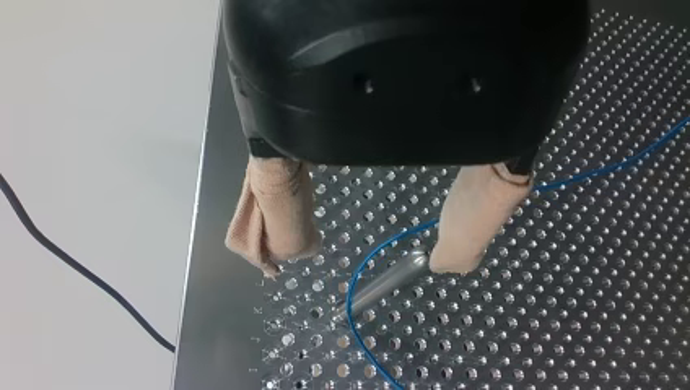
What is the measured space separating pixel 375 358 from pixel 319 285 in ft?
0.220

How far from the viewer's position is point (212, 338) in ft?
1.110

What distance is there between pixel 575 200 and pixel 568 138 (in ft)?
0.222

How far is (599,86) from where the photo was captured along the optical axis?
0.531m

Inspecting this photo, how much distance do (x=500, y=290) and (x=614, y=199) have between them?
16.7 cm

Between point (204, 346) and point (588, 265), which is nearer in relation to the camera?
point (204, 346)

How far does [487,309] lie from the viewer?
1.312ft

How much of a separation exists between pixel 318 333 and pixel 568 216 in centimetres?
25.8

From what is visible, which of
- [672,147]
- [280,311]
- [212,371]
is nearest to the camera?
[212,371]

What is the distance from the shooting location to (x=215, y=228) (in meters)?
0.366

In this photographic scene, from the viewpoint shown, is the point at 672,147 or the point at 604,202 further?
the point at 672,147

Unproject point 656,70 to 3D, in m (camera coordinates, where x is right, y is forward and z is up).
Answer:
(0.349, 0.566, 0.160)

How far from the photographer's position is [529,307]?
16.15 inches

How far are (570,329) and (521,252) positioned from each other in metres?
0.073

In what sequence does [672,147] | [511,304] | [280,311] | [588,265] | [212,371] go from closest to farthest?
[212,371] < [280,311] < [511,304] < [588,265] < [672,147]

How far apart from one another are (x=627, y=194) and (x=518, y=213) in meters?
0.129

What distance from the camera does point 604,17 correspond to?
0.576m

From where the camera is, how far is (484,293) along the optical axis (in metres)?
0.406

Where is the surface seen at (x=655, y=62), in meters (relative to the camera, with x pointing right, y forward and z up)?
(0.351, 0.571, 0.171)

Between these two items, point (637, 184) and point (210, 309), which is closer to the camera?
point (210, 309)

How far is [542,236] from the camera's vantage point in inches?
17.43

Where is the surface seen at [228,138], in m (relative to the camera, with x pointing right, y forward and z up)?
(-0.098, 0.396, 0.057)

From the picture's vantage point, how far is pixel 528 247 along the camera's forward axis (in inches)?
16.98
